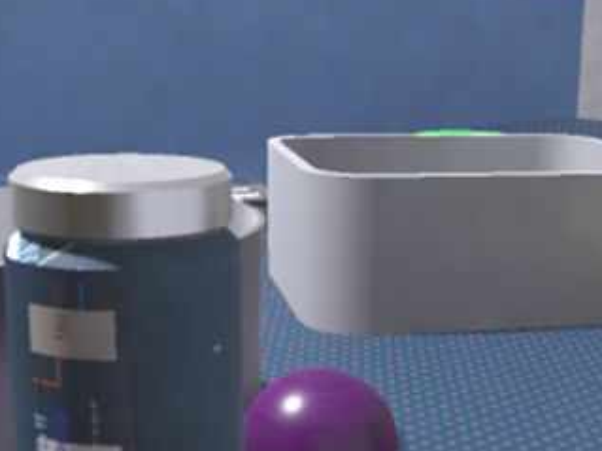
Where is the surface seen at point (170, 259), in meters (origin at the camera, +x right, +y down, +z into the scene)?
(-0.031, 0.008, 0.281)

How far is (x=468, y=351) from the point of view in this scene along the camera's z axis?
62.1 cm

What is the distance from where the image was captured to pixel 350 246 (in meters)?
0.644

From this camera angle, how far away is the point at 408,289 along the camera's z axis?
0.651m

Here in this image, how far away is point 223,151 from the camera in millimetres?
1453

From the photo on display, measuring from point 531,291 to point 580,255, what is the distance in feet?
0.116

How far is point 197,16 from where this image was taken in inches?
55.69

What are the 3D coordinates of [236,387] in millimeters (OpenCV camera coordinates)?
(-17, 42, 304)

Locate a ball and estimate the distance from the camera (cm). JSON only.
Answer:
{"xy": [319, 448], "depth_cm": 38.0}

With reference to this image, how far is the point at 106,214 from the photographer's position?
276 millimetres

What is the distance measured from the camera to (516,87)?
6.070 ft

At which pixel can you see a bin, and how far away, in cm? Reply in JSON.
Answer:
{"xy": [474, 233], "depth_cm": 65.1}

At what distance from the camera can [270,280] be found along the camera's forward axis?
78.3cm

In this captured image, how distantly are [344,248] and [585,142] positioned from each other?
27.0 centimetres
